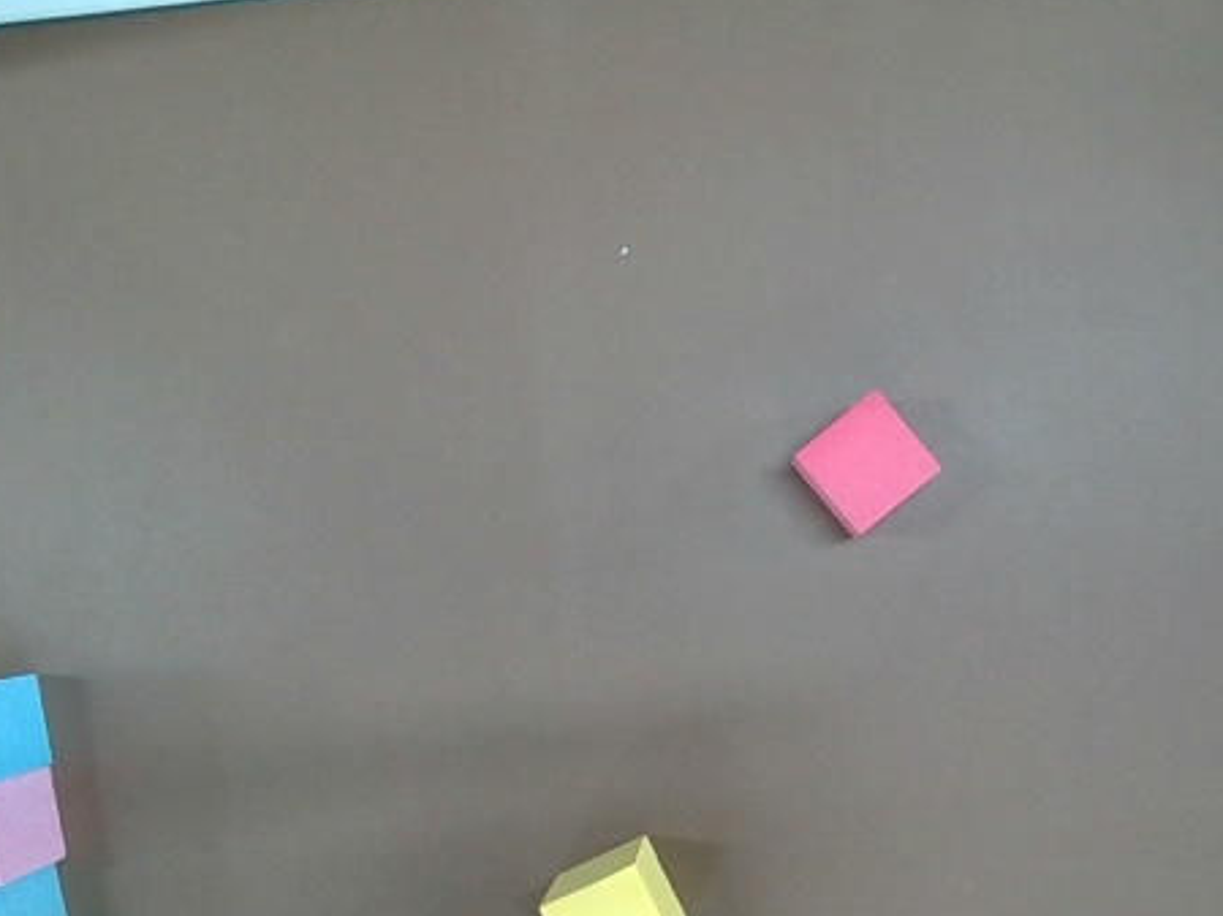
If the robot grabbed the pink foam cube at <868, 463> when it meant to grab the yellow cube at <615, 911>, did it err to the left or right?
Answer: right
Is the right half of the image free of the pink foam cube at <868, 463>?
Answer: no
